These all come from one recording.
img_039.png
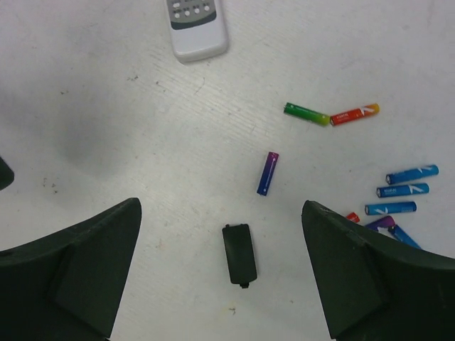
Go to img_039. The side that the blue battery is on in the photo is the right.
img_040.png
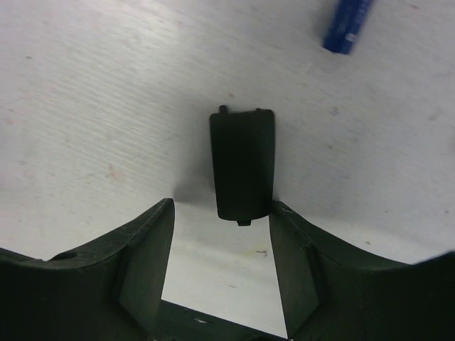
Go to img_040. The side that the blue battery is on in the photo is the right.
